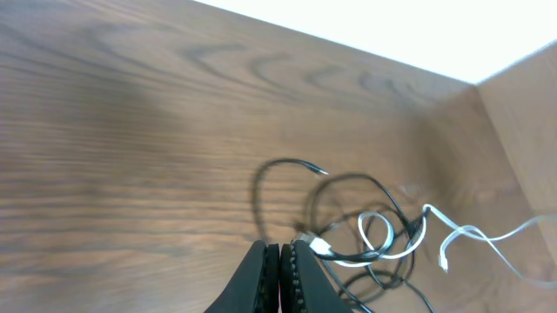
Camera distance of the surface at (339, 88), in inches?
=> About 20.2 in from the camera.
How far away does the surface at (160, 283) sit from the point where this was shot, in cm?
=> I'd say 26.2 cm.
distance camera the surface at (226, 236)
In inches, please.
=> About 12.2 in from the camera.
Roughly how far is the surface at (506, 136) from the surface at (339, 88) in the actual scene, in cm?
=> They're about 63.6 cm apart.
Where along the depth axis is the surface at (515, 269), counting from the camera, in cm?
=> It's roughly 61.8 cm from the lens.
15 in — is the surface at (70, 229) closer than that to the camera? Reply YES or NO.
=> YES.
